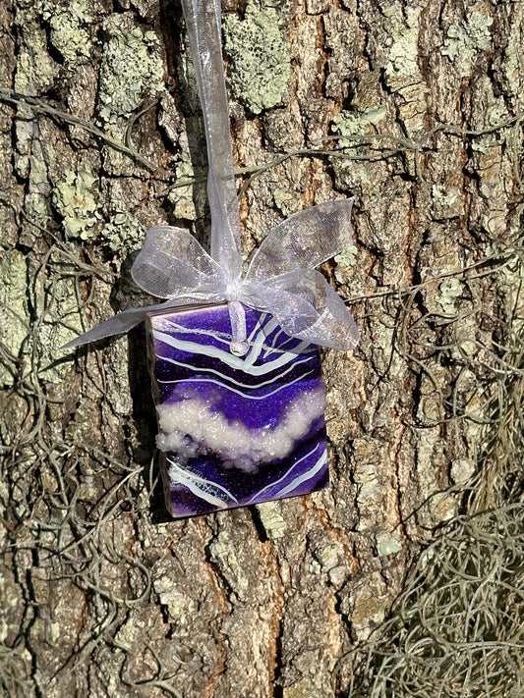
**Depth of the purple geode ornament at (x=235, y=410) from the viewer?**
Roughly 14.1 in

**I want to know how far the spot at pixel (x=460, y=337) is from the camera.**
Roughly 15.0 in

**So how far away from us is the spot at pixel (x=127, y=17) in this picture?**
Roughly 13.8 in

